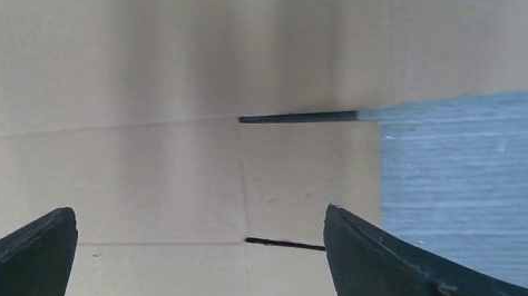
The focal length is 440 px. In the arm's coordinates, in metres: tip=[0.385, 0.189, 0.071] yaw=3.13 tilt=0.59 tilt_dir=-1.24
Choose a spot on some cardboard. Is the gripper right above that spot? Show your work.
Cardboard: at (75, 91)
Where the gripper would land: (225, 162)
Gap right in the picture ≈ -0.072 m
Gap up in the picture ≈ 0.031 m
Picture right, in the arm's axes = (cos(yaw), sin(yaw)) = (cos(3.13), sin(3.13)) = (-1.000, 0.012)
Picture up, in the arm's axes = (-sin(yaw), cos(yaw)) = (-0.012, -1.000)
Move = gap right · picture right + gap up · picture up = -0.072 · (-1.000, 0.012) + 0.031 · (-0.012, -1.000) = (0.072, -0.032) m
Goal = tip + move = (0.385, 0.189) + (0.072, -0.032) = (0.457, 0.157) m
Length of the move = √(0.072² + (-0.032)²) = 0.079 m
Lined up (within 0.02 m)? 0.079 ≥ 0.02, so no
